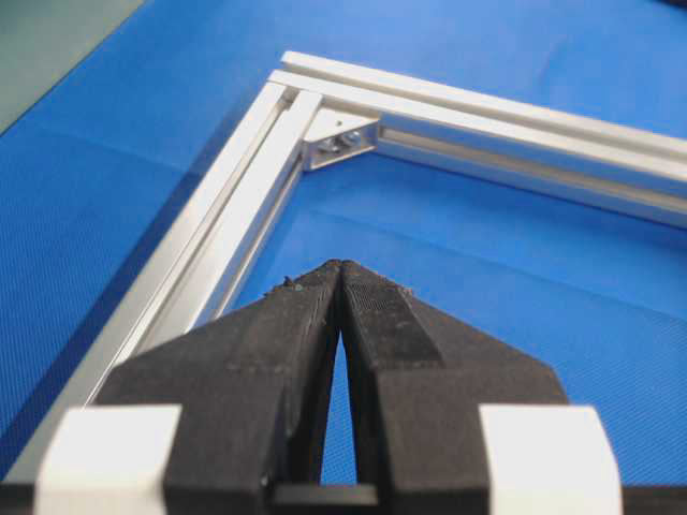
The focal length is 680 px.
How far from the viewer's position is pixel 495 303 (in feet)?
0.929

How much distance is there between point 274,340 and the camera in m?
0.088

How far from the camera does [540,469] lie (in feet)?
0.206

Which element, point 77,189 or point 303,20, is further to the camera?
point 303,20

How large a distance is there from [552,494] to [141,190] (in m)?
0.281

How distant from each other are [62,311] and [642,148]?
0.864 ft

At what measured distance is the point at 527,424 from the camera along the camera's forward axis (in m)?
0.067

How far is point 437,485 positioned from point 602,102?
1.209 ft

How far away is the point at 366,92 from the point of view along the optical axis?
0.333m

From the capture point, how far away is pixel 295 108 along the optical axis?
0.321 m

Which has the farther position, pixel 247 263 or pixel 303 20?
pixel 303 20

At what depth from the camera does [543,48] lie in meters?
0.418

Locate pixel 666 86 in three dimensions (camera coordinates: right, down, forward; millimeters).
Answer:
(197, -98, 399)

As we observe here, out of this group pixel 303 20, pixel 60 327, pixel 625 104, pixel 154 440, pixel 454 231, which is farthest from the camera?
pixel 303 20

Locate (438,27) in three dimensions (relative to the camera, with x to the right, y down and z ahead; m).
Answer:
(0.068, -0.142, 0.428)

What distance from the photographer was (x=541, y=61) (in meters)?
0.409

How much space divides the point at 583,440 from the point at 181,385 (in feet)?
0.135

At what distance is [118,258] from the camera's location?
289mm

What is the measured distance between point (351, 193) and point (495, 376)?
252 millimetres

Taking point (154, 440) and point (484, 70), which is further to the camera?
point (484, 70)

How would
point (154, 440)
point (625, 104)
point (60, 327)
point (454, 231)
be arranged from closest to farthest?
point (154, 440) < point (60, 327) < point (454, 231) < point (625, 104)

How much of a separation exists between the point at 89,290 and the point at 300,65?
15.1 cm

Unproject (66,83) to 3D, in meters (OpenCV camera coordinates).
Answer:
(-0.143, -0.092, 0.369)
